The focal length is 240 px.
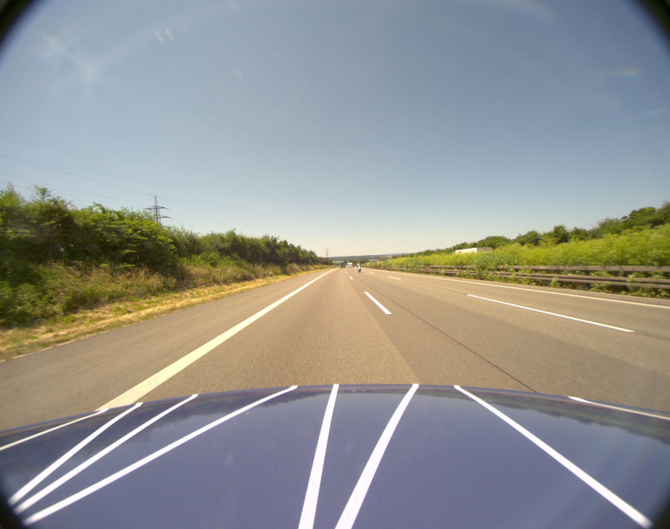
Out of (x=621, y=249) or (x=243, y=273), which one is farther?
(x=243, y=273)

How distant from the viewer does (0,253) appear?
8.55 m

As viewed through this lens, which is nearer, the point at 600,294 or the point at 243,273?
the point at 600,294

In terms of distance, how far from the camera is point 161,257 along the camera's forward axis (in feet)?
54.7

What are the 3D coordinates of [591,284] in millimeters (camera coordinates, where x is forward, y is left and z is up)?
(9894, -10732, -742)

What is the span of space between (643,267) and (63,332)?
63.1 feet

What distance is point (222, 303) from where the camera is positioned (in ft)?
37.2

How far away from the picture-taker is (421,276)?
89.8 feet

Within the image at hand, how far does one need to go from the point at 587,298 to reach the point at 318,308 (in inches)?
431

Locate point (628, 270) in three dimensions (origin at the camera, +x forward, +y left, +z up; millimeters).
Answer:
(8745, -10864, -130)

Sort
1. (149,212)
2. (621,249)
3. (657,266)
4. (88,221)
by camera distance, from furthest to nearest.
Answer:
1. (149,212)
2. (88,221)
3. (621,249)
4. (657,266)

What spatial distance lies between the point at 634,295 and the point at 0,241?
72.3 ft

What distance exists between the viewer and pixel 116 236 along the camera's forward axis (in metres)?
12.5

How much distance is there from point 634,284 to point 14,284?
21.3 m

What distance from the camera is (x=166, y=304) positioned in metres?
11.4

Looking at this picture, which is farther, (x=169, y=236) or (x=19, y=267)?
(x=169, y=236)

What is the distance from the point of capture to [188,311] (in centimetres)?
956

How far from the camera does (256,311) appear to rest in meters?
8.82

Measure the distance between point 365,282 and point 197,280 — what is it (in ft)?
42.4

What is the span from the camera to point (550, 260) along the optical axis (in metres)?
11.8

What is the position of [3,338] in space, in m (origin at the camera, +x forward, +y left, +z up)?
(6.10, 8.62, -1.85)

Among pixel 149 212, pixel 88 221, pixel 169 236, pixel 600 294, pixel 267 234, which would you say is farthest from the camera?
pixel 267 234

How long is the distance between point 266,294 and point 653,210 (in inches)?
1707
